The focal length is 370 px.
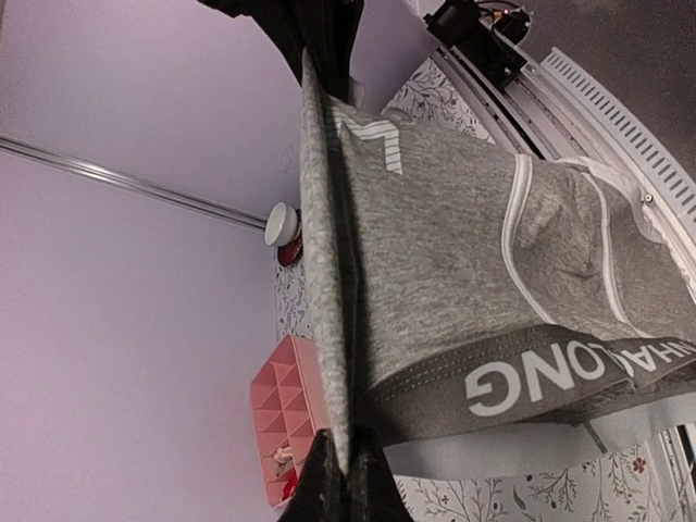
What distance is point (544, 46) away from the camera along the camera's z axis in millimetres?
453

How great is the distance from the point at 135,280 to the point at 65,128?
0.452m

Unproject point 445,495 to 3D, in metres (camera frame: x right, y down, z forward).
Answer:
(0.134, 0.320, 0.413)

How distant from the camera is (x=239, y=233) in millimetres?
1077

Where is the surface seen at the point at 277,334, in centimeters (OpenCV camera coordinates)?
(-17.4, 20.4, 93.8)

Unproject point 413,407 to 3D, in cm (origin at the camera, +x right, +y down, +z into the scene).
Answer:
(2.0, 4.4, 10.2)

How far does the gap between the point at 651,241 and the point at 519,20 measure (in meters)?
0.453

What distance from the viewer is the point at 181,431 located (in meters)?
0.664

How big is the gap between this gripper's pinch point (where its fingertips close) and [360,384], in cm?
1.7

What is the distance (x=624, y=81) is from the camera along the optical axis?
13.36 inches

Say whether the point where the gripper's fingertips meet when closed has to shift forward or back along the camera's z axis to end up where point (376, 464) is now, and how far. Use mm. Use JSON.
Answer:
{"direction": "back", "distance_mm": 21}

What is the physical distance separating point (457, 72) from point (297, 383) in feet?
2.257

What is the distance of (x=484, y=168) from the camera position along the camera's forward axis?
0.525ft

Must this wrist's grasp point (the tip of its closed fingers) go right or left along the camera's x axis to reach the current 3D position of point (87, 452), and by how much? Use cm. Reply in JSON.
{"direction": "left", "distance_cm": 49.1}

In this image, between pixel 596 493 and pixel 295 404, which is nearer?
pixel 596 493

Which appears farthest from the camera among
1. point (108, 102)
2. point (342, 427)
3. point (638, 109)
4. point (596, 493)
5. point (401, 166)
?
point (108, 102)

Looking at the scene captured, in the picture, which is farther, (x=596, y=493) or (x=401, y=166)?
(x=596, y=493)

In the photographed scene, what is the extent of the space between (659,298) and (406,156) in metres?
0.252

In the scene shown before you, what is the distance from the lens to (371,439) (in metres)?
0.084

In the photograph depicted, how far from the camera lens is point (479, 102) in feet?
1.813

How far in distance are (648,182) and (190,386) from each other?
87.8cm

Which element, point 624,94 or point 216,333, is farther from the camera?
point 216,333

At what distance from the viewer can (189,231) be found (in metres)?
0.971

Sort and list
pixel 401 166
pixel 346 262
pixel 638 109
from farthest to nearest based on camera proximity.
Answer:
pixel 638 109
pixel 401 166
pixel 346 262

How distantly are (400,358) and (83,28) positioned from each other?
2.972 feet

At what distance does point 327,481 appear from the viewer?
67 millimetres

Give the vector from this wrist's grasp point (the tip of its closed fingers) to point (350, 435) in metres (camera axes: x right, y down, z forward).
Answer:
(0.001, -0.009, -0.013)
